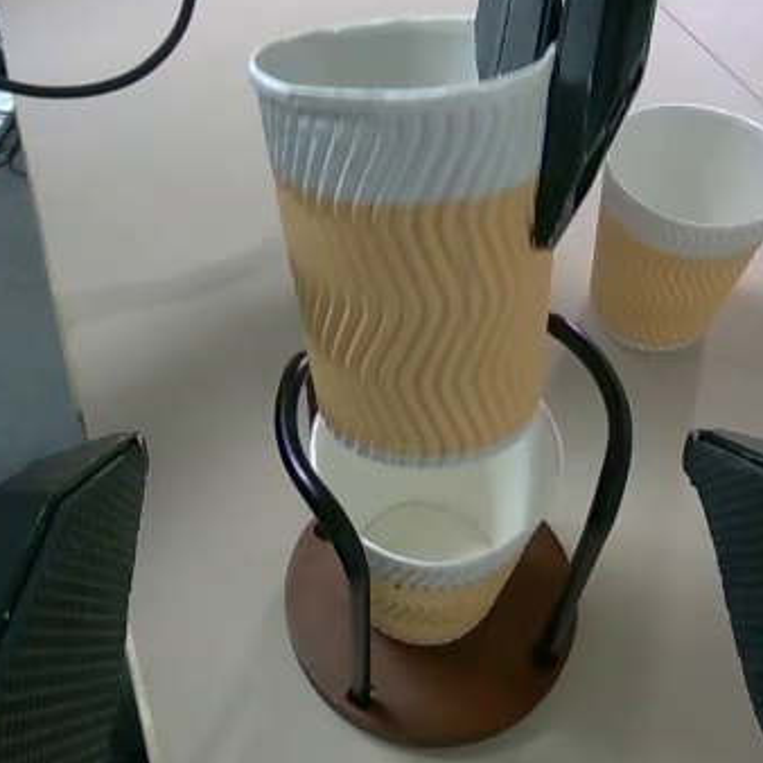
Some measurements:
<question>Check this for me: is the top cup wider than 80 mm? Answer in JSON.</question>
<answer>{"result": false}</answer>
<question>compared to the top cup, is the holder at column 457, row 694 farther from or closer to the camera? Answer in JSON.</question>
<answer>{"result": "farther"}</answer>
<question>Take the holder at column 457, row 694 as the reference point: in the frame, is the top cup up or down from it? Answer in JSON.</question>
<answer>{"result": "up"}</answer>
